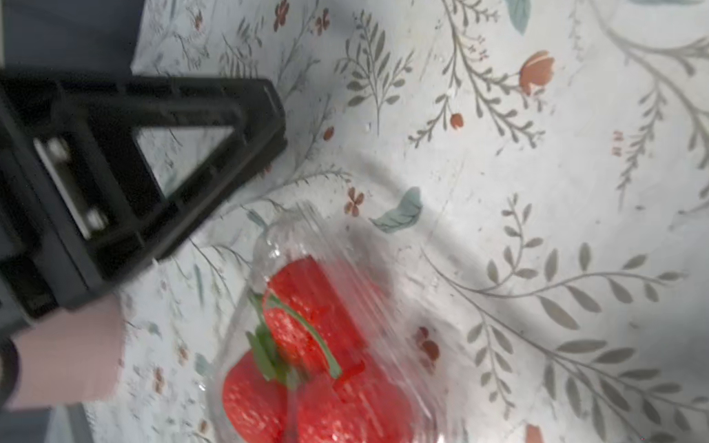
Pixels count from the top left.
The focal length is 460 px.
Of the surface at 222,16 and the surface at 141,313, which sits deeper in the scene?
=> Between the surface at 222,16 and the surface at 141,313, the one lying at greater depth is the surface at 141,313.
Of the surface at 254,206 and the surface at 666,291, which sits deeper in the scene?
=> Between the surface at 254,206 and the surface at 666,291, the one lying at greater depth is the surface at 254,206.
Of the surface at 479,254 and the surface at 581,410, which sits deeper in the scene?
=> Between the surface at 479,254 and the surface at 581,410, the one lying at greater depth is the surface at 479,254.
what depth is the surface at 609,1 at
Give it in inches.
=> The depth of the surface at 609,1 is 5.0 inches.
